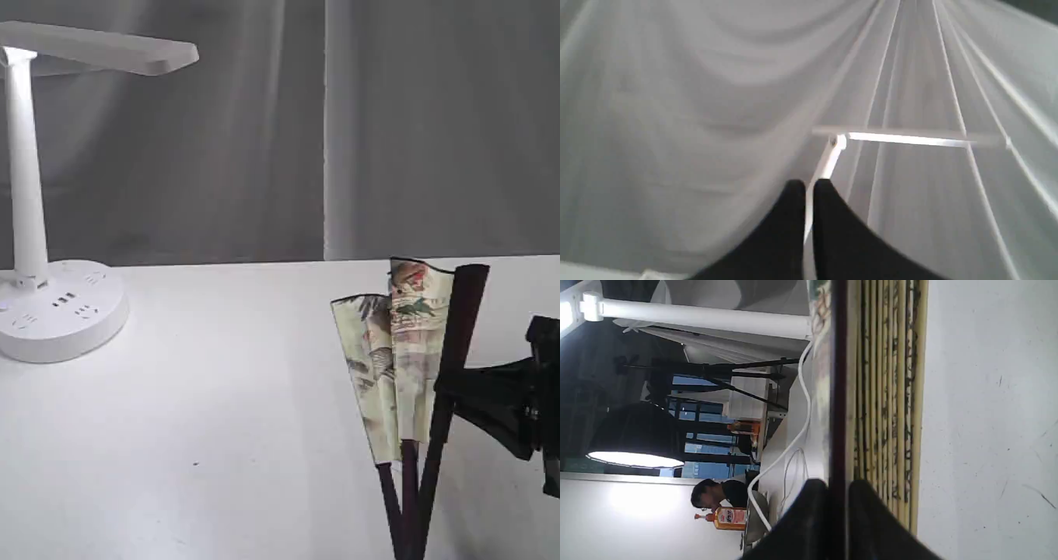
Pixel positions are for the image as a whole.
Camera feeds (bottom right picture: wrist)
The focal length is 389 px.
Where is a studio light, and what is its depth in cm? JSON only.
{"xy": [634, 458], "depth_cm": 346.0}
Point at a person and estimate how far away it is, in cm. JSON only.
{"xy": [707, 494], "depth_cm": 304.3}
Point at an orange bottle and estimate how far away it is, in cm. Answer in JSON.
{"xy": [729, 518], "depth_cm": 177.9}
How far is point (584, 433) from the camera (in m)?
4.413
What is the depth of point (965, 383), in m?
0.240
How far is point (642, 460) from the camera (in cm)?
349.2
